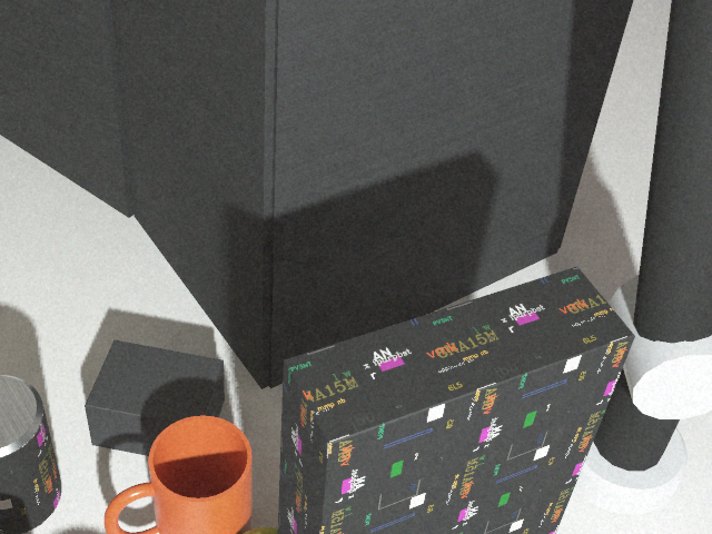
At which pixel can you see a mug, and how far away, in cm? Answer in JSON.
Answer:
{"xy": [194, 473], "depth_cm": 80.3}

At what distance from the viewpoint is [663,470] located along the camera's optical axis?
0.837 metres

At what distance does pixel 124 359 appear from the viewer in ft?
2.790

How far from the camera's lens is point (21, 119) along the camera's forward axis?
106.3 cm

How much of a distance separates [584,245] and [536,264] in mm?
60

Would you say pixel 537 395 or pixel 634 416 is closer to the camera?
pixel 537 395

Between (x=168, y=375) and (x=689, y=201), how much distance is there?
427 mm

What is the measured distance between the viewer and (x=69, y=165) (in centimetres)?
105.3

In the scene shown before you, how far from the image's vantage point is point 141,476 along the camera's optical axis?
0.840 meters

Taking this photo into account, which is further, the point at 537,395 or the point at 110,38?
the point at 110,38

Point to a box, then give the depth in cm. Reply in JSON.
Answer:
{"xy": [149, 394], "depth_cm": 82.8}

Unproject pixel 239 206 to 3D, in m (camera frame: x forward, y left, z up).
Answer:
(0.793, 0.087, 0.046)

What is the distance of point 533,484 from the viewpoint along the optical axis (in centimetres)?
62.2

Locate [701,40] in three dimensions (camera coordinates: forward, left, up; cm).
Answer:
(55.0, -18.0, 11.8)

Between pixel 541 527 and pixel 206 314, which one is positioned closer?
pixel 541 527

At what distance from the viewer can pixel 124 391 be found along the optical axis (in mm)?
829

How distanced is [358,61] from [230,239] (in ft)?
0.655

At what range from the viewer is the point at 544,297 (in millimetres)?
562

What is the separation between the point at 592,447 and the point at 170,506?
0.340m
